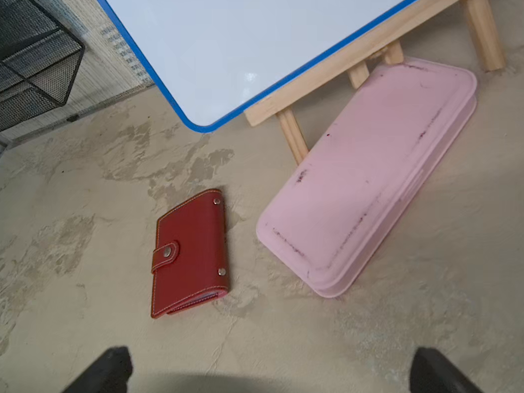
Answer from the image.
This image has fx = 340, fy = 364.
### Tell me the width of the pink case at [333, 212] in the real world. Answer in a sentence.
It's about 0.088m across.

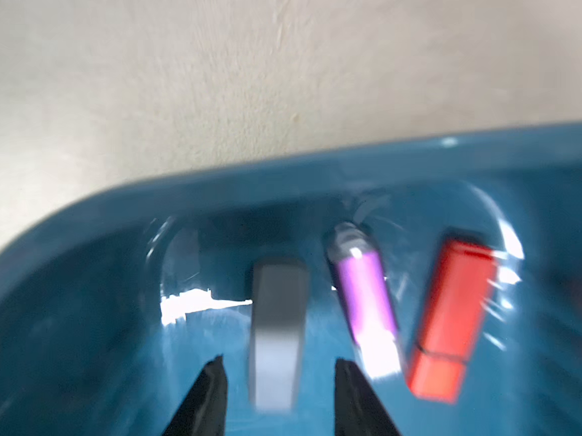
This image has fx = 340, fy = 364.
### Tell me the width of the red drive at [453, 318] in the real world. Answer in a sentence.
It's about 0.019m across.

